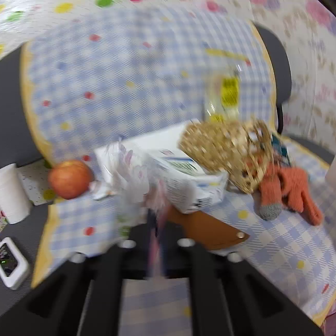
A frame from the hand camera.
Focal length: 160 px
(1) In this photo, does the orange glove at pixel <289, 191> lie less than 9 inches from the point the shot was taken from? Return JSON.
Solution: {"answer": true}
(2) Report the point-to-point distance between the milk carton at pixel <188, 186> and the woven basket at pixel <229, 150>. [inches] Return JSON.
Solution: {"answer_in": 2.5}
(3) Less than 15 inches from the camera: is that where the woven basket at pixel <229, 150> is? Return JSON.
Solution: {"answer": true}
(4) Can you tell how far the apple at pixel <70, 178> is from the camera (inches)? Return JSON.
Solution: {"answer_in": 9.1}
